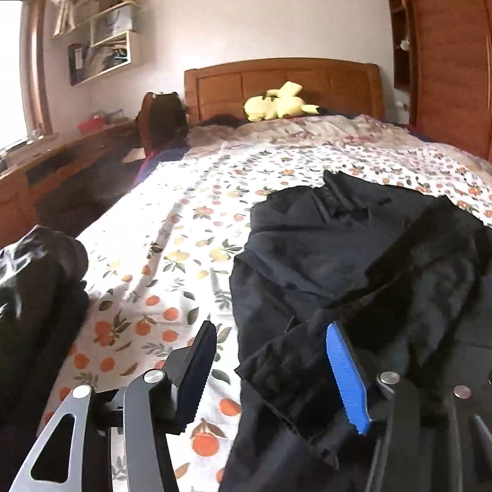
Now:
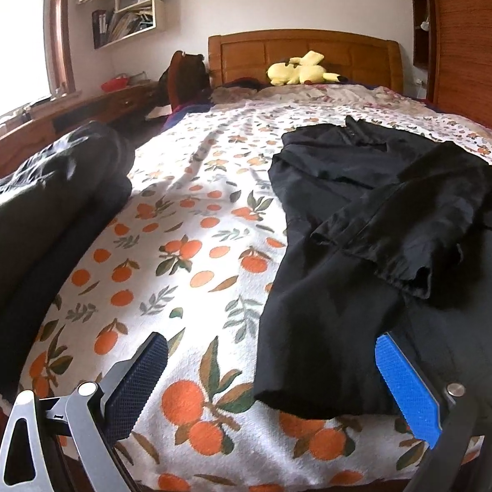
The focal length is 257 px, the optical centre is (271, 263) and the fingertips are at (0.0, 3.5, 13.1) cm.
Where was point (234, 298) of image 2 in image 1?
[187, 490]
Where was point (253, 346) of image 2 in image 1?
out of view
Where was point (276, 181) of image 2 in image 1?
[236, 299]
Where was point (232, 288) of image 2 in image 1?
[184, 478]
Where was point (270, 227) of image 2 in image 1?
[227, 375]
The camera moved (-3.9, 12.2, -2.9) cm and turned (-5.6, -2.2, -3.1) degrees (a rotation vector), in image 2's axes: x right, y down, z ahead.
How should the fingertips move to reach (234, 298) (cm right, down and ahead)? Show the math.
In image 1: (187, 490)
Lens distortion: too large to triangulate
Depth by eye ≈ 16.9 cm
Right of the camera = (x − centre x) × depth / focal length = (234 − 271) × 16.9 / 257 = -2.4 cm
Down from the camera = (y − centre y) × depth / focal length = (298 − 263) × 16.9 / 257 = 2.3 cm
From the fingertips = (right, down, depth) − fingertips = (-2.4, 2.3, 16.9) − (0.0, 3.5, 13.1) = (-2.4, -1.2, 3.8) cm
Is that point where the fingertips would close? no
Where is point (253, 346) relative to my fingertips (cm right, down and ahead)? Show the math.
In image 1: out of view, so can't triangulate
Depth by eye ≈ 14.0 cm
Right of the camera ≈ -1.0 cm
Down from the camera ≈ 4.7 cm
From the fingertips = (right, down, depth) − fingertips = (-1.0, 4.7, 14.0) − (0.0, 3.5, 13.1) = (-1.0, 1.2, 0.9) cm
Is that point where the fingertips would close? maybe
